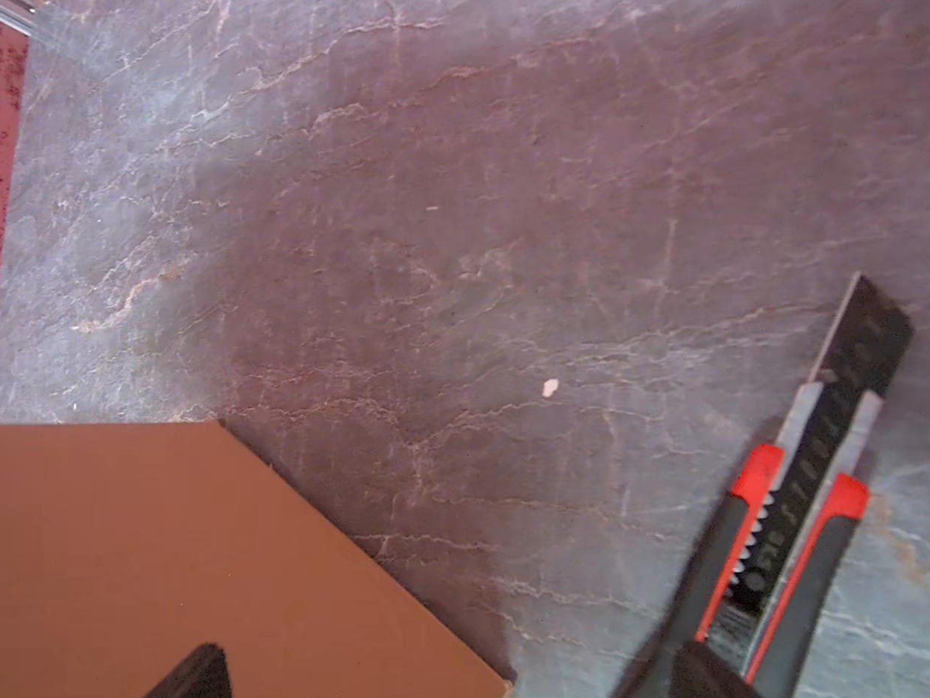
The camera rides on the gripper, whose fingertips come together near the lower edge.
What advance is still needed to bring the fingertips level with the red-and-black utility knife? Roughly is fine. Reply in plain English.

The red-and-black utility knife: 4 cm.

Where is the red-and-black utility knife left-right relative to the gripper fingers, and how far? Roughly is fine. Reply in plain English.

Just about 9 cm to the right.

